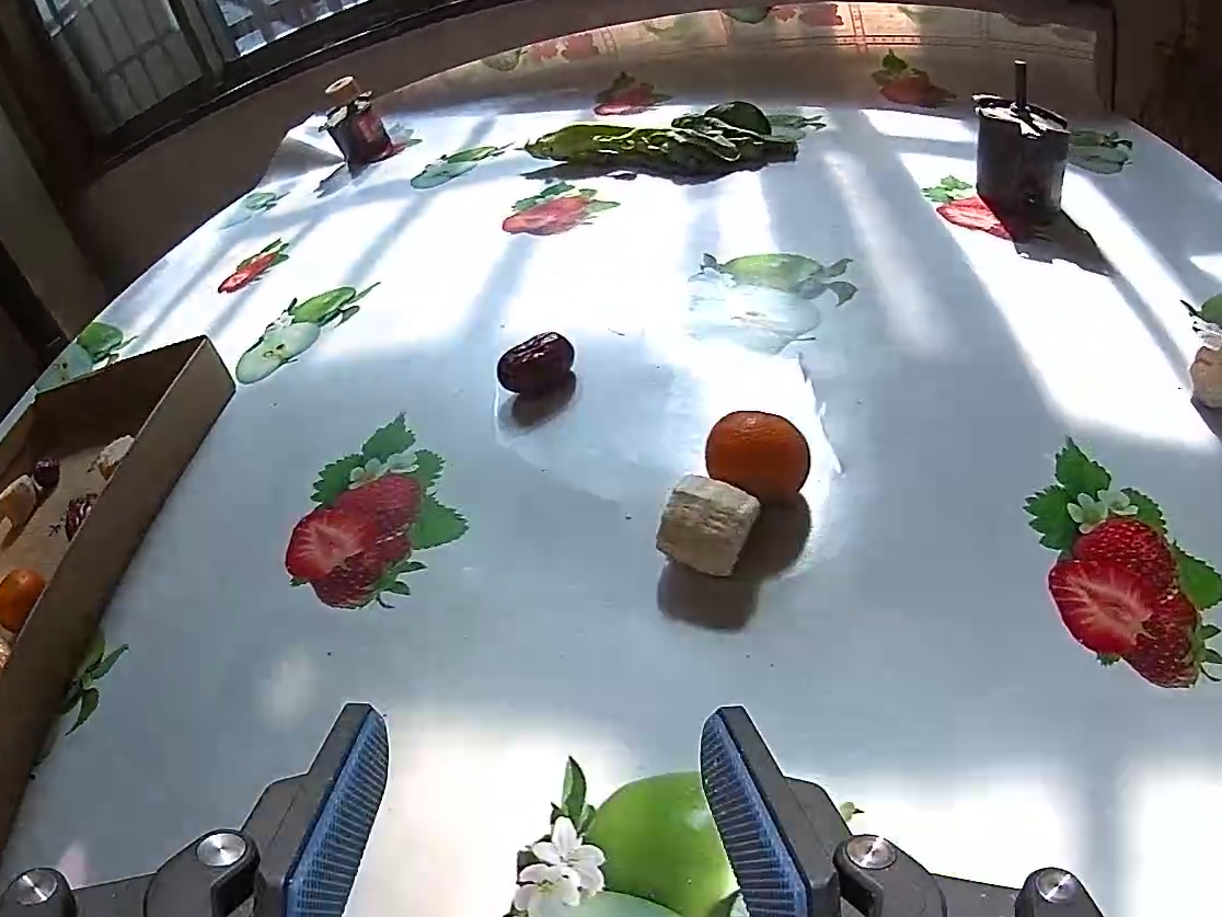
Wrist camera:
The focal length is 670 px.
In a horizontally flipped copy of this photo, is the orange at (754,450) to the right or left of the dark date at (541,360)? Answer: left
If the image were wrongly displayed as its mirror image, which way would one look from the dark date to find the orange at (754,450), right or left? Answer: left
